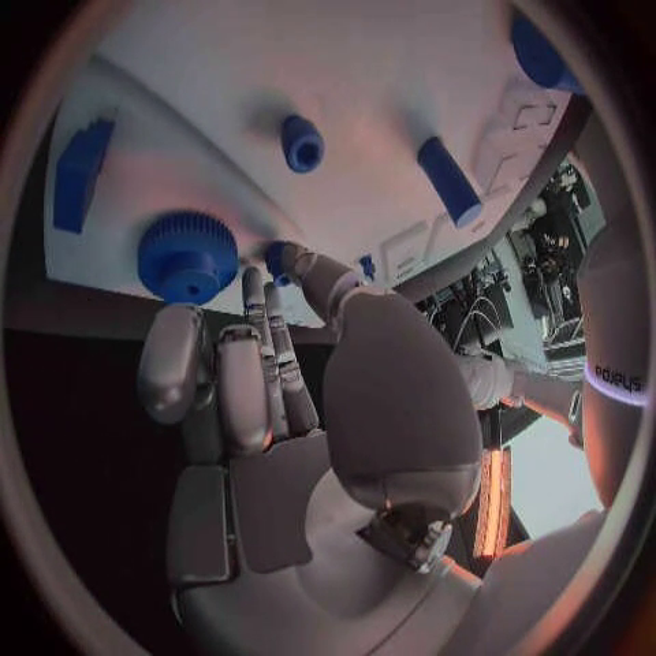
Pick the nearer of the blue gear near (x=187, y=254) and the spot at (x=286, y=295). -> blue gear near (x=187, y=254)
Pick the nearer of the spot at (x=356, y=264) and the spot at (x=353, y=223). -> spot at (x=353, y=223)
Pick the nearer of the spot at (x=358, y=155) and the spot at (x=241, y=249). -> spot at (x=358, y=155)
